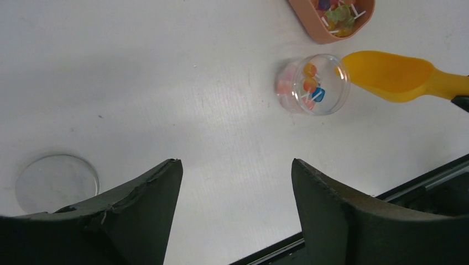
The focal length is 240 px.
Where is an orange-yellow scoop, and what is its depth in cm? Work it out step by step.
Location: (399, 77)
Edges: (401, 101), (409, 57)
Span in pixels = sqrt((409 - 401)^2 + (101 - 57)^2) = 45 px
Real span ≈ 5.6 cm
Depth = focal length * real span / span in pixels = 240 * 5.6 / 45 = 29.9 cm
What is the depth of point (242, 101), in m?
0.35
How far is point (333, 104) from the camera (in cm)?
35.3
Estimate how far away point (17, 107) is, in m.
0.27
